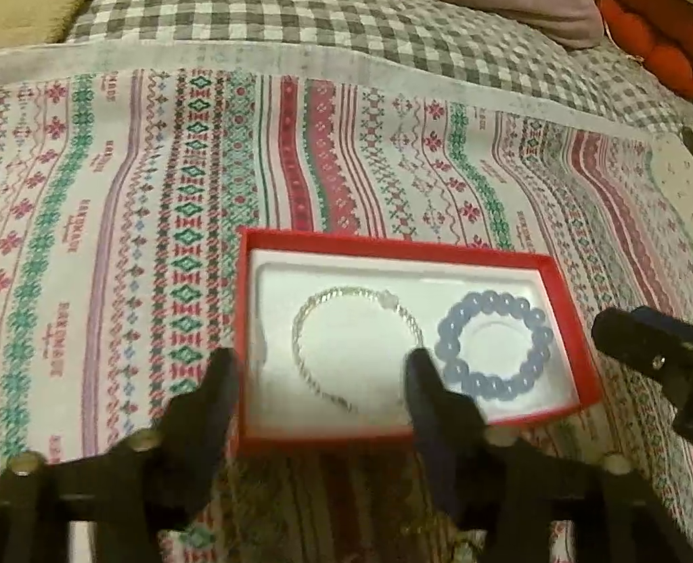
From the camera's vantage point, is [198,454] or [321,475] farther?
[321,475]

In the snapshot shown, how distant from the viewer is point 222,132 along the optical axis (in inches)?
11.24

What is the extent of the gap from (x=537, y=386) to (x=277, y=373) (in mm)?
134

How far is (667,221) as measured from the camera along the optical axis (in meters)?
0.381

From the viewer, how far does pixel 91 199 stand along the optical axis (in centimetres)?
21.5

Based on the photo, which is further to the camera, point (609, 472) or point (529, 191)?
point (529, 191)

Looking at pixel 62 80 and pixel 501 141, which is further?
pixel 501 141

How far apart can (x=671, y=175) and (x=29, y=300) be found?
0.691 meters

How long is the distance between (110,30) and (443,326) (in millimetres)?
338

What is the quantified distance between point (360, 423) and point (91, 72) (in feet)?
0.962

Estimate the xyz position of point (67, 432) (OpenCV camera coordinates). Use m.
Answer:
(-0.128, 0.073, 0.153)

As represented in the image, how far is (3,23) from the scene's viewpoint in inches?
8.40

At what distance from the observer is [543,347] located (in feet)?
0.689

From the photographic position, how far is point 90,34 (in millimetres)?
254

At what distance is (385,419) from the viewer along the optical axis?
0.169 m

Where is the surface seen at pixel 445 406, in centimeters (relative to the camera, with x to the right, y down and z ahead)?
(2.5, 3.1, 9.8)

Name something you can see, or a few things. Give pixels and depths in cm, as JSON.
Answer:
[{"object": "red jewelry box", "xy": [406, 250], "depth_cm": 20.2}, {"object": "gray checked bedsheet", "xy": [336, 6], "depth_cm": 34.1}, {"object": "striped patterned cloth", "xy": [79, 250], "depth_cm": 19.7}]

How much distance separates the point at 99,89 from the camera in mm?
240
